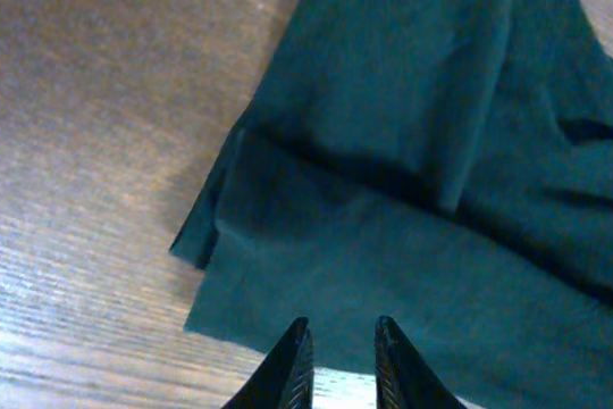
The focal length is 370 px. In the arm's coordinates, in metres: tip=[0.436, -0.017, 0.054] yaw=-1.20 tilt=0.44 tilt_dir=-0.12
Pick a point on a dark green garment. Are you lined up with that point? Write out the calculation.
Dark green garment: at (455, 188)
Going straight down, the gripper lands at: (317, 284)
Offset right in the image ≈ 0.059 m
Offset up in the image ≈ 0.037 m
Image right, in the arm's axes = (cos(yaw), sin(yaw)) = (cos(-1.20), sin(-1.20)) = (0.362, -0.932)
Image up, in the arm's axes = (-sin(yaw), cos(yaw)) = (0.932, 0.362)
Move = offset right * image right + offset up * image up = 0.059 * (0.362, -0.932) + 0.037 * (0.932, 0.362) = (0.056, -0.042) m
Target = tip + move = (0.436, -0.017) + (0.056, -0.042) = (0.492, -0.059) m
Length of the move = sqrt(0.056^2 + (-0.042)^2) = 0.070 m
Lined up (within 0.02 m)? 0.070 >= 0.02, so no
